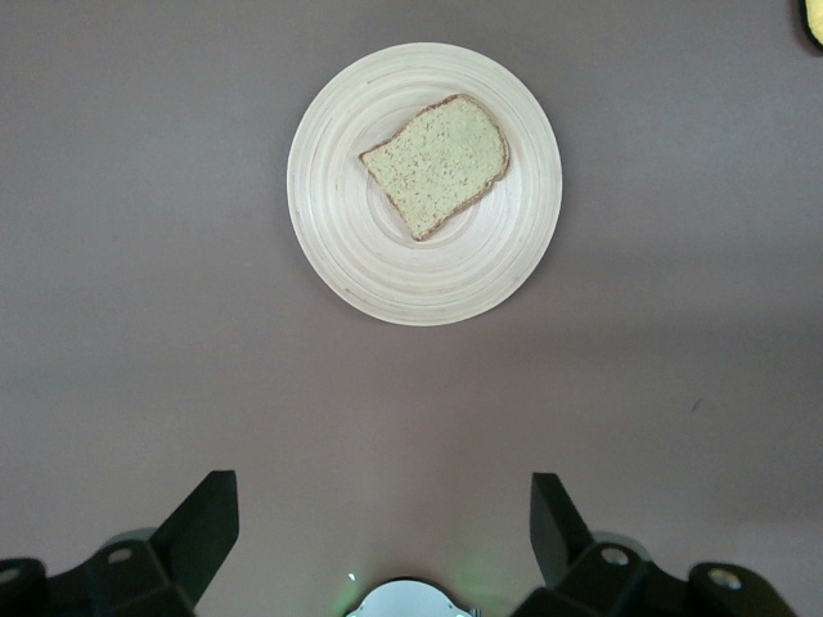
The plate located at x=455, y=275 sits 58.0 centimeters from the camera.
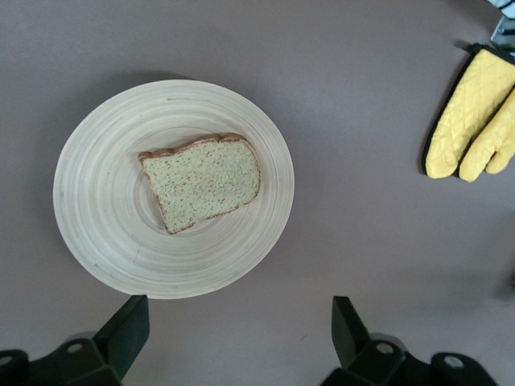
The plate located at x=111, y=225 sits 39.8 centimeters from the camera.
